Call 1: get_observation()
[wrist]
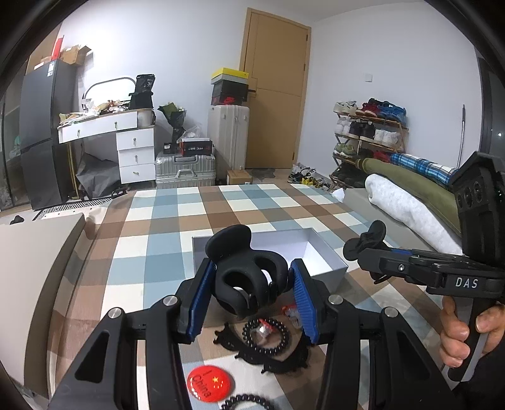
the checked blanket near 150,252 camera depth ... 12 inches.
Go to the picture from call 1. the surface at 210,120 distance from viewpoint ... 69 inches.
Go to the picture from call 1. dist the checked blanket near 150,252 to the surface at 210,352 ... 8 inches.
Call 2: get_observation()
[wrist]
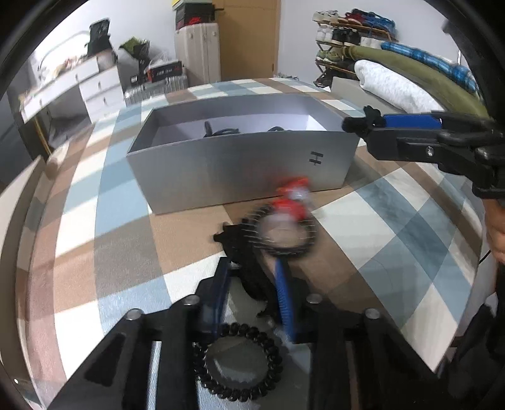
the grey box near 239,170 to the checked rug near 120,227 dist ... 5 inches.
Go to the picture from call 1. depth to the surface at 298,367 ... 6 inches.
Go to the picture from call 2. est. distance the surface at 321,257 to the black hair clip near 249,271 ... 2 inches.
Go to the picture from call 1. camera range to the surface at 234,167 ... 68 inches.
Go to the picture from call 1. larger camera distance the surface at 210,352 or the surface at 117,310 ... The surface at 210,352.
